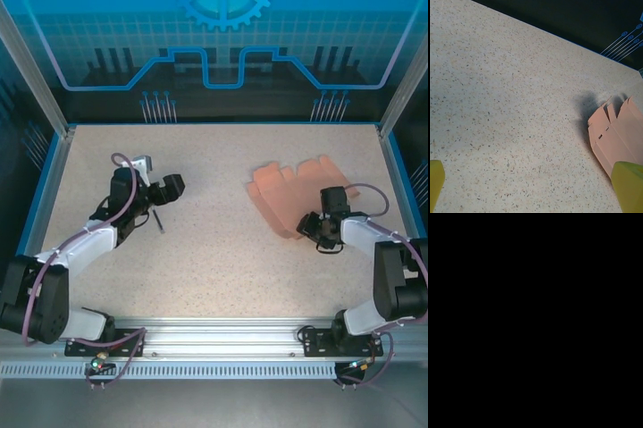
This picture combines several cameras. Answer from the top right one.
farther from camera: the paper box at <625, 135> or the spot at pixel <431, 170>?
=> paper box at <625, 135>
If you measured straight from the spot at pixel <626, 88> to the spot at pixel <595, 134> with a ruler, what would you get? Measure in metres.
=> 0.313
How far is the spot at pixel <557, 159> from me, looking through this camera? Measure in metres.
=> 0.305
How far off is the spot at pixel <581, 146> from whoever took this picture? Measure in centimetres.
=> 35.3
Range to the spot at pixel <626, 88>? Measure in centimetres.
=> 60.6
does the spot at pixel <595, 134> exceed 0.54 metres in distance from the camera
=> no
